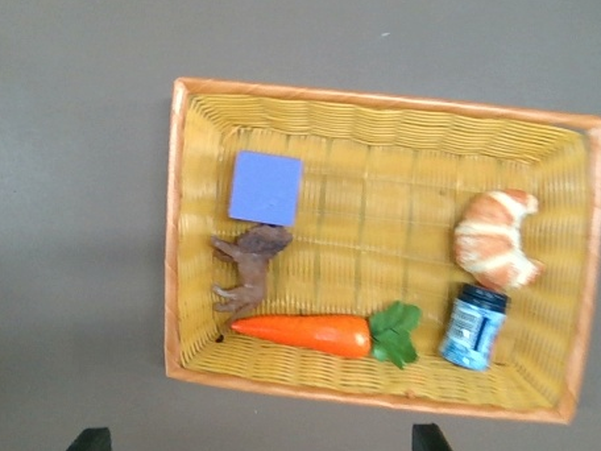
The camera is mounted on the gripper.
distance from camera to point (249, 89) ... 18.0 inches
point (463, 375) camera range ... 20.3 inches
point (326, 381) distance from lens ... 19.4 inches
point (510, 183) z distance from camera ... 20.4 inches
spatial distance point (510, 183) to point (463, 375) ... 7.9 inches
viewer distance to point (592, 185) ... 18.3 inches
camera range to point (351, 406) ... 21.1 inches
Euclidean point (592, 185)–point (326, 381) ... 12.1 inches
